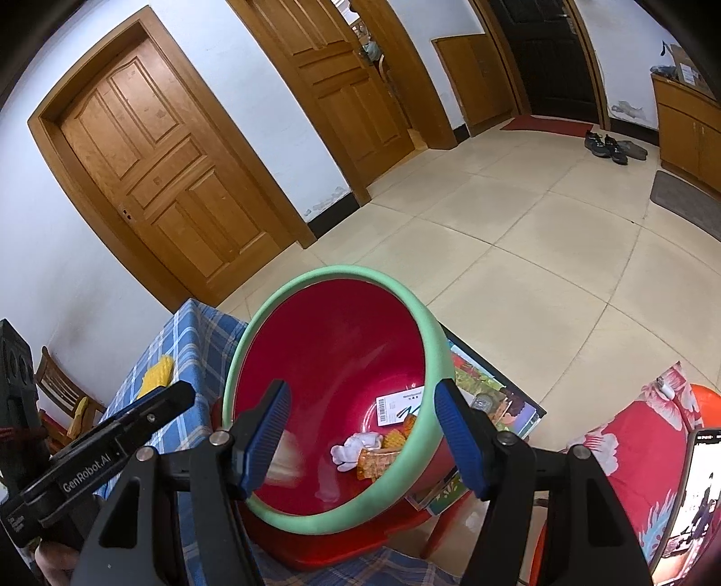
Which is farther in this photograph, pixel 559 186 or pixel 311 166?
pixel 311 166

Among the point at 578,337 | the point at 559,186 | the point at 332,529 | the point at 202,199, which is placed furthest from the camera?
the point at 202,199

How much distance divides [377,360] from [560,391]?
0.500 m

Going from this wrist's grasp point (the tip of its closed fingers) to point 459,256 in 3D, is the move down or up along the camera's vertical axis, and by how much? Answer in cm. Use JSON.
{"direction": "up", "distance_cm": 25.6}

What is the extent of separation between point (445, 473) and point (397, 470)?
0.811 ft

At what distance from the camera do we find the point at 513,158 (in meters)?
1.304

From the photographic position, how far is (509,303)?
767 millimetres

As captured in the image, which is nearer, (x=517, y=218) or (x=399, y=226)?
(x=517, y=218)

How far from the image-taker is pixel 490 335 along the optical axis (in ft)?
2.425

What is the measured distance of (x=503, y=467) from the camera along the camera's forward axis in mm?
64

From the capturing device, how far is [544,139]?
4.325 ft

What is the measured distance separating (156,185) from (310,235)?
1057 mm

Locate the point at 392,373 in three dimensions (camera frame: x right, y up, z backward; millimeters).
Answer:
(48, -92, -424)

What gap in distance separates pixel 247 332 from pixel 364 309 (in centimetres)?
13.8

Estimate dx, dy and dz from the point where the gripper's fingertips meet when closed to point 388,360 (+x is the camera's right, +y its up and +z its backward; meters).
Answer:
(0.038, -0.031, -0.269)

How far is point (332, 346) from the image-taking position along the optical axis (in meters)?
0.359

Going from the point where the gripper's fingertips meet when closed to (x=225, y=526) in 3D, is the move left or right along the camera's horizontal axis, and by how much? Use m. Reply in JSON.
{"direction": "left", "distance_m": 0.033}

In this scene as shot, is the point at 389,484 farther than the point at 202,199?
No

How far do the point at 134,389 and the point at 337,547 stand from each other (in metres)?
0.410

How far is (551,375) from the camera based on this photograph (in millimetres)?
570

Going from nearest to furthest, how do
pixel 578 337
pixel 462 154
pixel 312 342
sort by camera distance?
1. pixel 312 342
2. pixel 578 337
3. pixel 462 154

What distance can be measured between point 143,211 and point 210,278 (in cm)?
66.4

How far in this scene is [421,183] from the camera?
1.541 metres

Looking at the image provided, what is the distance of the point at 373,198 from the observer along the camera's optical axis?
1.675 metres

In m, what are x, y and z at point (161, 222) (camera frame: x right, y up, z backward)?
(-1.227, 0.560, -1.313)

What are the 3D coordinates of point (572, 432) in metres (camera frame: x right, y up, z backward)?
(0.487, -0.272, -0.456)

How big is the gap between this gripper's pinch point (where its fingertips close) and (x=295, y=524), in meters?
0.117
